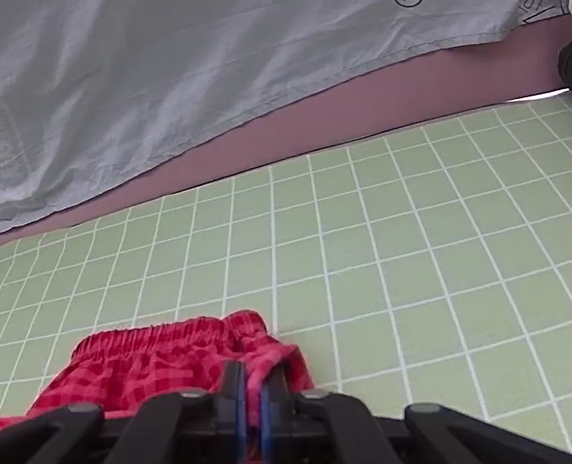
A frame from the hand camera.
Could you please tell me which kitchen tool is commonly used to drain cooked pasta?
A colander

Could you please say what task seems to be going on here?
The gripper seems to be handling a piece of checked fabric, perhaps to fold or move it.

Point [231, 168] — depth? Use millimetres.
502

Between the spot seen at [150, 371] and point [216, 144], which is nearer the lens?
spot seen at [150, 371]

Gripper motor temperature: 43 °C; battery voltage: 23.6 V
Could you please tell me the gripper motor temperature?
43 °C

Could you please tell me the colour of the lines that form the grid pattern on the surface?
White

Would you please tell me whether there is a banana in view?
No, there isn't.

What's the distance to point [344, 426] from the camera position? Use millimetres.
83

